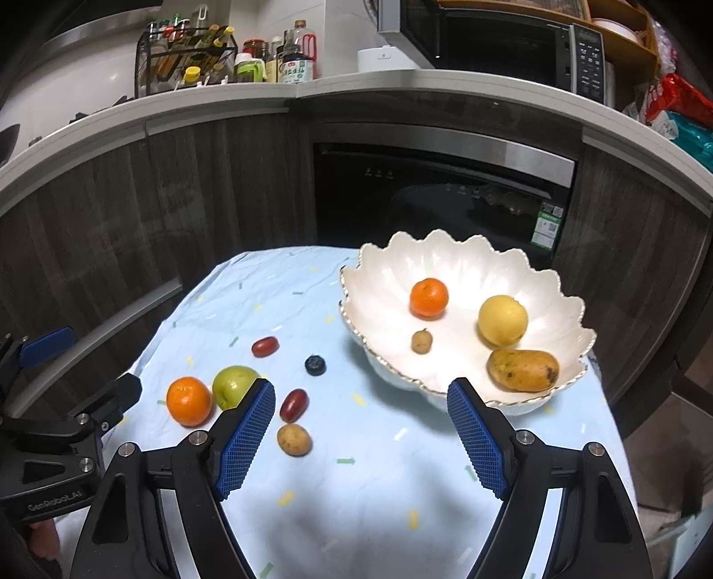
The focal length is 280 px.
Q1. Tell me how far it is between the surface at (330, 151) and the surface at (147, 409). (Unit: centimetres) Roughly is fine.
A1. 63 cm or so.

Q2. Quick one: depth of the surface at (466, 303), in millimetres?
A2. It's roughly 347 mm from the lens.

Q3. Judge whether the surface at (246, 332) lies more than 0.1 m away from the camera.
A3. Yes

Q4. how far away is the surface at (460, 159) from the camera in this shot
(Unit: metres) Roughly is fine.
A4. Looks like 0.45 m.

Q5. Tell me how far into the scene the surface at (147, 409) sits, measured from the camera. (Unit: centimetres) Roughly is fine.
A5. It's 20 cm away.

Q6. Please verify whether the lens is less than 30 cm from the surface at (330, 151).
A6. No

